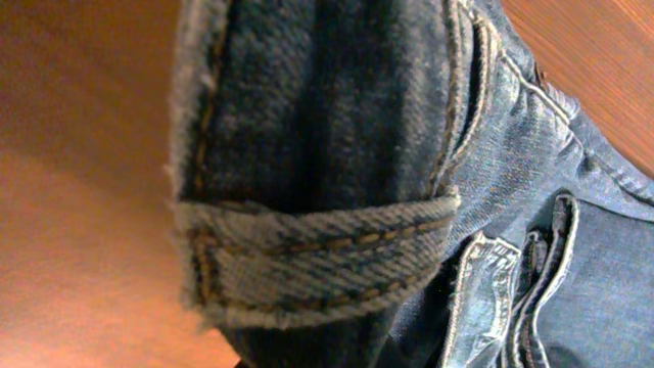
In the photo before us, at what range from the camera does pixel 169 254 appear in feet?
0.61

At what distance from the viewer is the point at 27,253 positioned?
17.2 cm

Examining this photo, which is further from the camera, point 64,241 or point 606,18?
point 606,18

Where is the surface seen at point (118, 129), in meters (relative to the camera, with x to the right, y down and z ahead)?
(-0.110, -0.029, 0.171)

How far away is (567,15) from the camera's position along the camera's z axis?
0.23 meters

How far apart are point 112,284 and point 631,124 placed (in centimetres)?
38.1

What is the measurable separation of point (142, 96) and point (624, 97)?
0.34 meters

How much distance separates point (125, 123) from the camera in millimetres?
171

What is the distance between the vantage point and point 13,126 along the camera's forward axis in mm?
162

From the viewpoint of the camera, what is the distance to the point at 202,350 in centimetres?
20.0

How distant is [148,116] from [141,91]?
0.01 metres

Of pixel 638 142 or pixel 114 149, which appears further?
pixel 638 142

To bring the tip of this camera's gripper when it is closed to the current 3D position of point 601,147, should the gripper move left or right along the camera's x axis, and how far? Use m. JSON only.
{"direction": "right", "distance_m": 0.213}

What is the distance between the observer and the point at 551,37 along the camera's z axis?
234mm

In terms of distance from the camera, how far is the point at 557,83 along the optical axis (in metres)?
0.24

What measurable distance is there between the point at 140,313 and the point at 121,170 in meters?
0.08

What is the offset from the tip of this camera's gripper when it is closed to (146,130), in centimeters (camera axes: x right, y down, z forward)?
(-9.5, -6.2, 7.9)

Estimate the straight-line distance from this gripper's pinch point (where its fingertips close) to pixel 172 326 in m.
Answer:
0.14

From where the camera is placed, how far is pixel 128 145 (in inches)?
6.83

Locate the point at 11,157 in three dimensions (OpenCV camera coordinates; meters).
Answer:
(-0.158, -0.013, 0.164)

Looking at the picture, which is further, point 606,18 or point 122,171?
point 606,18

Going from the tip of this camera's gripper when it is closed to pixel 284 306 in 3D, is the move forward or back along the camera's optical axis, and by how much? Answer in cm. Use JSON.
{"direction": "back", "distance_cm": 3.8}

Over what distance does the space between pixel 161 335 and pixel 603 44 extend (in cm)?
36.3

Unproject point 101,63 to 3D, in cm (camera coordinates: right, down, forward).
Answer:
(-11.4, -6.1, 16.5)

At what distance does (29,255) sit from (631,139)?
41.4 centimetres
